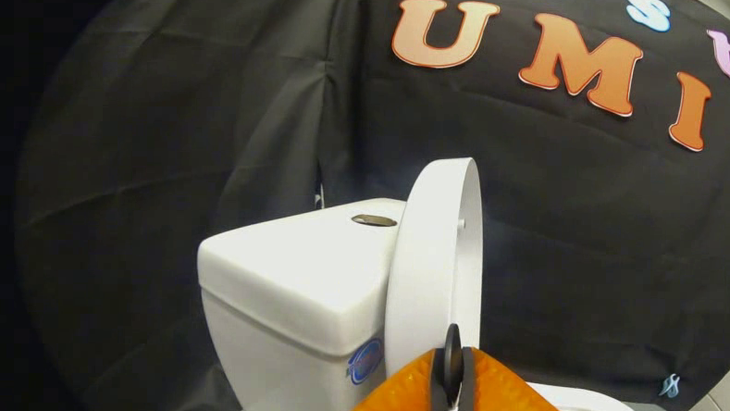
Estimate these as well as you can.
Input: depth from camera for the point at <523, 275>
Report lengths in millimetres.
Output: 849
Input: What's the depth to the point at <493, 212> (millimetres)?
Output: 873
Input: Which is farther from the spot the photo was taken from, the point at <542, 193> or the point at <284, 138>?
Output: point at <284, 138>
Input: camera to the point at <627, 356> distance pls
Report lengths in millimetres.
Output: 673
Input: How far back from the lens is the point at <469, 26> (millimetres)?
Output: 819
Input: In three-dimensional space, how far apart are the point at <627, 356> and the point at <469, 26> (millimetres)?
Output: 1528
